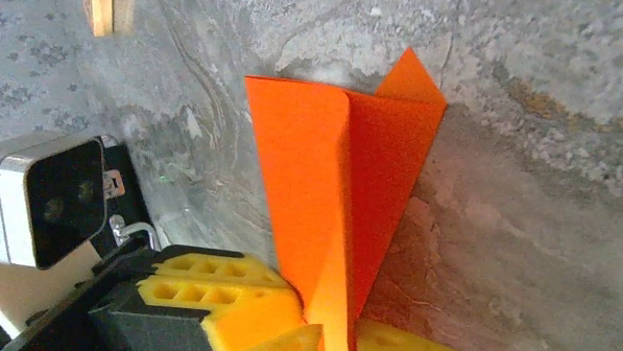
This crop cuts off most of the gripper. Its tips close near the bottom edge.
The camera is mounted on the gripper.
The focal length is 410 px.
Which horizontal and vertical shift centers the end effector on the orange paper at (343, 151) (centimetres)? Return JSON. Use signs: + is right and down. Answer: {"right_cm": 0.1, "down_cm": -3.6}
What is the projected distance from the fingertips to the orange paper along the approach direction (centimetres)? Return JSON. Answer: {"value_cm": 2.8}
